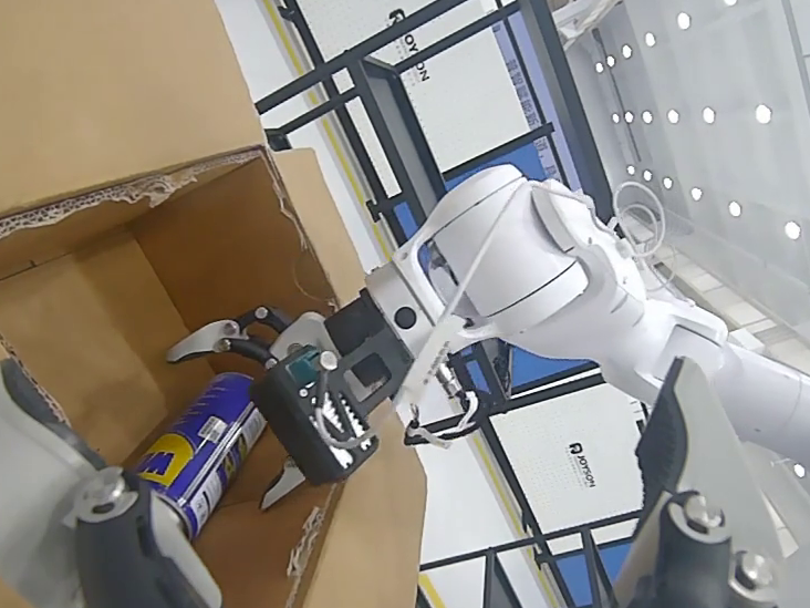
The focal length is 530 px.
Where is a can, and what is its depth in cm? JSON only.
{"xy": [201, 452], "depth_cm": 38.1}
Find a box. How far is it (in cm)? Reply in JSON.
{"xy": [53, 90], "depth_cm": 21.8}
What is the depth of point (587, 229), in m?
0.339
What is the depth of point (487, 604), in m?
1.603
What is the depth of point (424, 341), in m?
0.339
